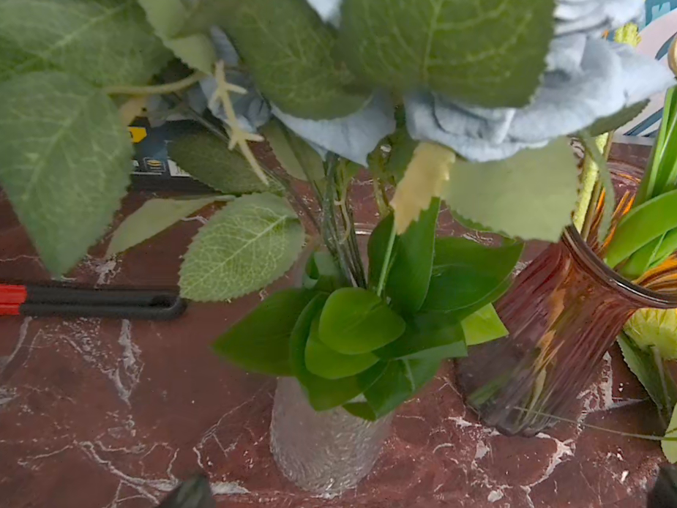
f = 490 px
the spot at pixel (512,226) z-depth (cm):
9.1
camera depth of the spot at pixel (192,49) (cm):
11.7
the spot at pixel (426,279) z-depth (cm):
20.0
